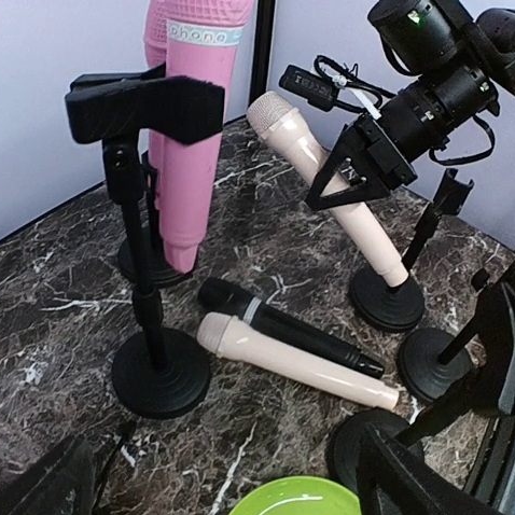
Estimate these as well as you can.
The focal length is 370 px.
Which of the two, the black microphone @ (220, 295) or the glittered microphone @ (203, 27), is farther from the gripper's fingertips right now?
The black microphone.
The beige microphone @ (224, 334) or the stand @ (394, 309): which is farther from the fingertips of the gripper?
The stand.
